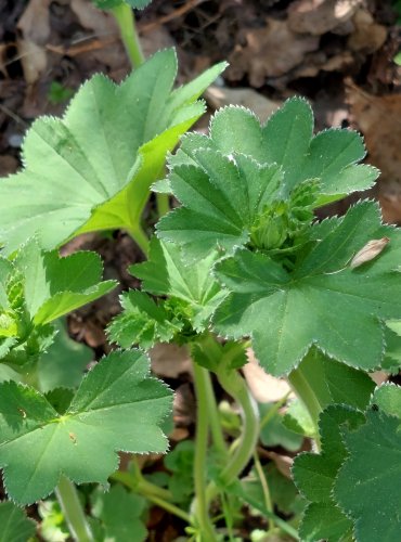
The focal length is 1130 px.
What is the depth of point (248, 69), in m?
0.526
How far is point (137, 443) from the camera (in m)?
0.320
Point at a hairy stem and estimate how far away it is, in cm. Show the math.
Location: (246, 435)
Edges: (209, 502), (243, 378)
Apparent size = sqrt((243 - 209)**2 + (502 - 378)**2) = 129 px
Physical size ~ 4.2 cm
Depth = focal length * physical size / apparent size = 1130 * 4.2 / 129 = 36.8 cm
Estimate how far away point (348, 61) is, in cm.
51.6
